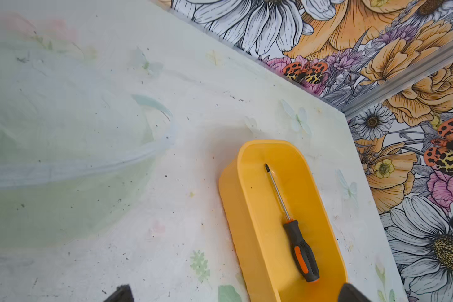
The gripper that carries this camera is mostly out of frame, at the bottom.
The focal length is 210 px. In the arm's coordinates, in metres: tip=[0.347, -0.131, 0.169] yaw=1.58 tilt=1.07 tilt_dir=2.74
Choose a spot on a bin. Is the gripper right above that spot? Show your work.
Bin: at (230, 193)
Spot straight below the gripper: (140, 297)
Offset right in the picture ≈ 0.083 m
Offset up in the picture ≈ 0.116 m
Picture right, in the arm's axes = (cos(yaw), sin(yaw)) = (cos(1.58), sin(1.58)) = (-0.009, 1.000)
Picture up, in the arm's axes = (-sin(yaw), cos(yaw)) = (-1.000, -0.009)
Move = offset right * picture right + offset up * picture up = 0.083 * (-0.009, 1.000) + 0.116 * (-1.000, -0.009) = (-0.117, 0.082) m
Goal = tip + move = (0.347, -0.131) + (-0.117, 0.082) = (0.230, -0.049) m
Length of the move = sqrt((-0.117)^2 + 0.082^2) = 0.143 m
Lined up (within 0.02 m)? 0.143 >= 0.02, so no
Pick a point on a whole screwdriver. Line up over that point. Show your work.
Whole screwdriver: at (289, 221)
Spot straight below the gripper: (140, 297)
Offset right in the picture ≈ 0.227 m
Offset up in the picture ≈ 0.109 m
Picture right, in the arm's axes = (cos(yaw), sin(yaw)) = (cos(1.58), sin(1.58)) = (-0.009, 1.000)
Picture up, in the arm's axes = (-sin(yaw), cos(yaw)) = (-1.000, -0.009)
Move = offset right * picture right + offset up * picture up = 0.227 * (-0.009, 1.000) + 0.109 * (-1.000, -0.009) = (-0.111, 0.226) m
Goal = tip + move = (0.347, -0.131) + (-0.111, 0.226) = (0.236, 0.095) m
Length of the move = sqrt((-0.111)^2 + 0.226^2) = 0.252 m
Lined up before the move (within 0.02 m)? 0.252 >= 0.02, so no
